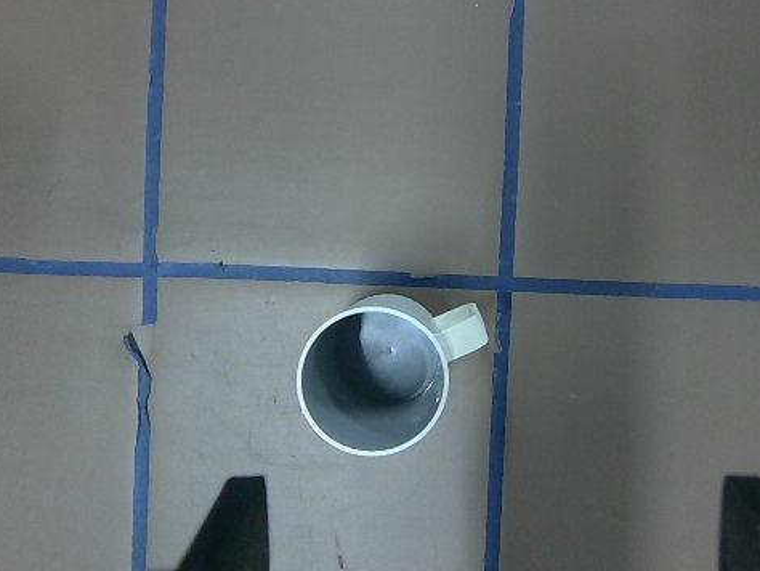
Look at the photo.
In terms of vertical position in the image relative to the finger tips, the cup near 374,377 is further up.
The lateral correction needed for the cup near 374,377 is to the left.
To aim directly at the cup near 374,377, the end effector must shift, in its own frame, down.
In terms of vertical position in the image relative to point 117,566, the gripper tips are further up.
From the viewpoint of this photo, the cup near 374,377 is 503 millimeters away.
